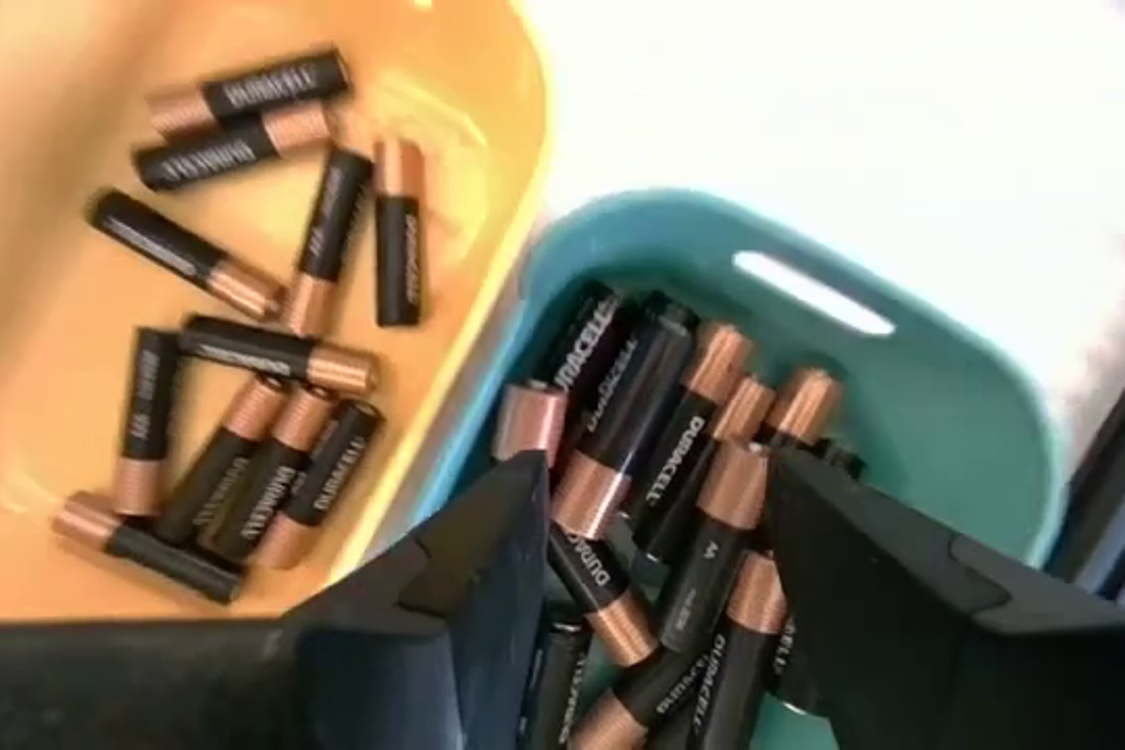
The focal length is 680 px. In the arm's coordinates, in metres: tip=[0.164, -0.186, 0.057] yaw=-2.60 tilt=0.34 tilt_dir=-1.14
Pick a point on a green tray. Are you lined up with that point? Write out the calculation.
Green tray: pixel (648, 451)
Where the gripper would land: (636, 455)
Error right in the image ≈ 0.004 m
Error up in the image ≈ 0.000 m
Image right, in the arm's axes = (cos(yaw), sin(yaw)) = (cos(-2.60), sin(-2.60)) = (-0.857, -0.516)
Image up, in the arm's axes = (-sin(yaw), cos(yaw)) = (0.516, -0.857)
Move = error right * image right + error up * image up = 0.004 * (-0.857, -0.516) + 0.000 * (0.516, -0.857) = (-0.003, -0.002) m
New position = tip + move = (0.164, -0.186) + (-0.003, -0.002) = (0.161, -0.188) m
Length of the move = sqrt((-0.003)^2 + (-0.002)^2) = 0.004 m
Lined up (within 0.02 m)? 0.004 < 0.02, so yes
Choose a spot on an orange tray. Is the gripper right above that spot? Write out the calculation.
Orange tray: pixel (244, 376)
Where the gripper would land: (636, 455)
Error right in the image ≈ -0.090 m
Error up in the image ≈ 0.017 m
Image right, in the arm's axes = (cos(yaw), sin(yaw)) = (cos(-2.60), sin(-2.60)) = (-0.857, -0.516)
Image up, in the arm's axes = (-sin(yaw), cos(yaw)) = (0.516, -0.857)
Move = error right * image right + error up * image up = -0.090 * (-0.857, -0.516) + 0.017 * (0.516, -0.857) = (0.086, 0.032) m
New position = tip + move = (0.164, -0.186) + (0.086, 0.032) = (0.250, -0.154) m
Length of the move = sqrt(0.086^2 + 0.032^2) = 0.092 m
Lined up (within 0.02 m)? 0.092 >= 0.02, so no
